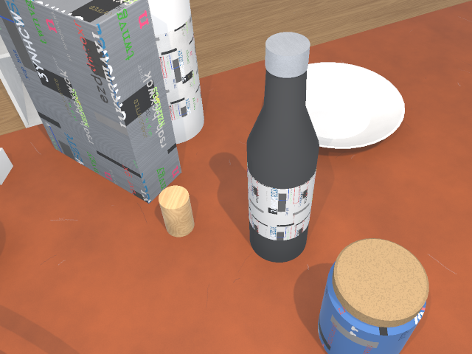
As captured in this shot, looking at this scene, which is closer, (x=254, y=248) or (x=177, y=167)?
(x=254, y=248)

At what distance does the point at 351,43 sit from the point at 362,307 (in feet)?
1.701

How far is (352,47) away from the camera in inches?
27.85

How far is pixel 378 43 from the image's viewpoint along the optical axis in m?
0.713

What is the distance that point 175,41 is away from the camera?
47.5 cm

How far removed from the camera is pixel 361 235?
469mm

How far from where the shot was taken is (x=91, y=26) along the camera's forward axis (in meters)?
0.348

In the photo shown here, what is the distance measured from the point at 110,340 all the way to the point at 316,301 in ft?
0.635

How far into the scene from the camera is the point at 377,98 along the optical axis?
23.68 inches

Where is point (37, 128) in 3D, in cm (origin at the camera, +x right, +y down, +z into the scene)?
(-27.0, -6.6, 60.7)

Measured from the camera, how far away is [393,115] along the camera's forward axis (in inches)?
22.30

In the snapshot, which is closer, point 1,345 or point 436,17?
point 1,345

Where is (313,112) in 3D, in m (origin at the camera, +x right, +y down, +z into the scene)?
(0.105, -0.087, 0.599)

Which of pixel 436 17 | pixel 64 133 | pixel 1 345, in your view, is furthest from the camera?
pixel 436 17

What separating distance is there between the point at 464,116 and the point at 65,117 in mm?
501

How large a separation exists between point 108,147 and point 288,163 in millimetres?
222

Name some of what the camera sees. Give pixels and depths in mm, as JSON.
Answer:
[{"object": "plate", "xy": [351, 105], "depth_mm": 606}, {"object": "bottle", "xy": [282, 154], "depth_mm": 342}]

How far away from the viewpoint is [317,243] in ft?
1.525
